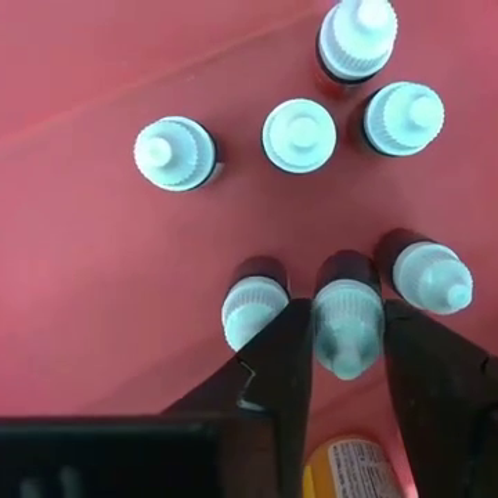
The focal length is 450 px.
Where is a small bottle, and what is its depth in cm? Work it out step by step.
Location: (174, 145)
Edges: (138, 167), (214, 141)
Size in the image = sqrt((214 - 138)^2 + (167 - 141)^2) = 80 px
Physical size: about 1.9 cm
Depth = focal length * physical size / size in the image = 450 * 1.9 / 80 = 10.7 cm
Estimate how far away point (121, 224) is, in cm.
14.1
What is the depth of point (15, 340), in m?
0.14
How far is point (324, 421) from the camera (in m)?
0.16
